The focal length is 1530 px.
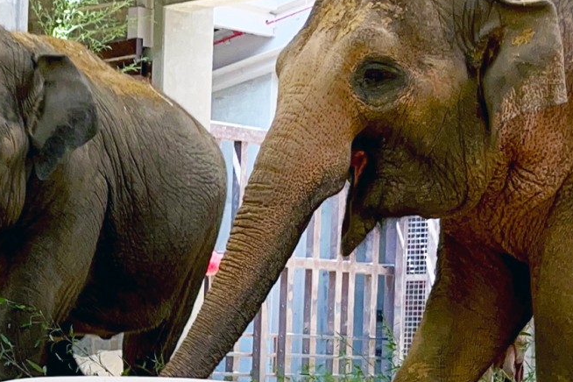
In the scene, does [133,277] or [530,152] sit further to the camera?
[133,277]

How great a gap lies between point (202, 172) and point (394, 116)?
7.61 feet

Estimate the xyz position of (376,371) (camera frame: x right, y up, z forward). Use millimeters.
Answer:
(533, -1069, 9077)

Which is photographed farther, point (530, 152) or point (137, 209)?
point (137, 209)

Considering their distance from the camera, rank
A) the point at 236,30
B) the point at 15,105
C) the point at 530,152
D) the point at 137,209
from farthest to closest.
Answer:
the point at 236,30 → the point at 137,209 → the point at 15,105 → the point at 530,152

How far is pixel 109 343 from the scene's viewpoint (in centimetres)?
1297

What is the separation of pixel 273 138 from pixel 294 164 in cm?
9

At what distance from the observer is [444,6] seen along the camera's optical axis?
4056 millimetres

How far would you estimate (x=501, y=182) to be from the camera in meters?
4.12

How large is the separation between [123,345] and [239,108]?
29.2 feet

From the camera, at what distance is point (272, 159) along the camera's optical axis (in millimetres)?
3866

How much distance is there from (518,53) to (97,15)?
10.8 ft

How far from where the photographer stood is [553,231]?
13.5ft

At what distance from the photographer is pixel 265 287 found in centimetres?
381

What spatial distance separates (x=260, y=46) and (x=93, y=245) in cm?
1019

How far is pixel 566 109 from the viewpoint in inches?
160

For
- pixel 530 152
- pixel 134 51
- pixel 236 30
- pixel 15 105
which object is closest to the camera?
pixel 530 152

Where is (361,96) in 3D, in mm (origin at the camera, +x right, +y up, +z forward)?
(192, 241, 3940)

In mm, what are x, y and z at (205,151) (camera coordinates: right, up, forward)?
(-331, 163, 6294)

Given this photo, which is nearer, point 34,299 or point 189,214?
point 34,299

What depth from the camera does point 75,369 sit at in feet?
18.4

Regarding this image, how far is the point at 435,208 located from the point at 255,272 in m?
0.58

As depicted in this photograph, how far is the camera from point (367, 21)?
3.96 m
